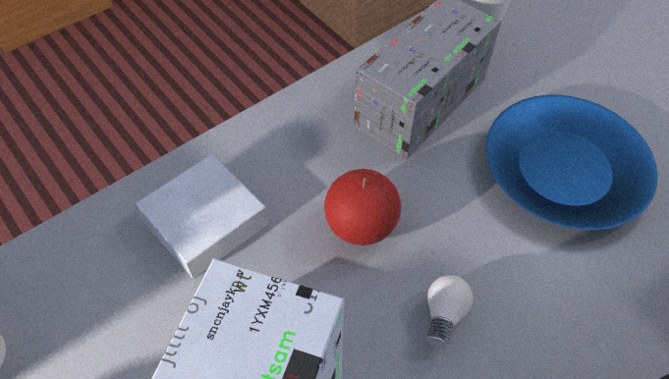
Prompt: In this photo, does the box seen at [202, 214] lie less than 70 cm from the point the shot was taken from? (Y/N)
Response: Y

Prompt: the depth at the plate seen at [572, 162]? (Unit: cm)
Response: about 53.2 cm

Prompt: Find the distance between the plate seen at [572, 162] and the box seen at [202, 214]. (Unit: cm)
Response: about 32.4 cm

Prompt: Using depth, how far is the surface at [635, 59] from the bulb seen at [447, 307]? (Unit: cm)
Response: about 36.8 cm

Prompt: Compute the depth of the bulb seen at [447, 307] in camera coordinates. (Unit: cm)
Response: about 42.7 cm

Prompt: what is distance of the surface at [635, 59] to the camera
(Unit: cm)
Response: about 61.3 cm

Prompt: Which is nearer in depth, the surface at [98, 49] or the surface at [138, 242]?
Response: the surface at [138, 242]

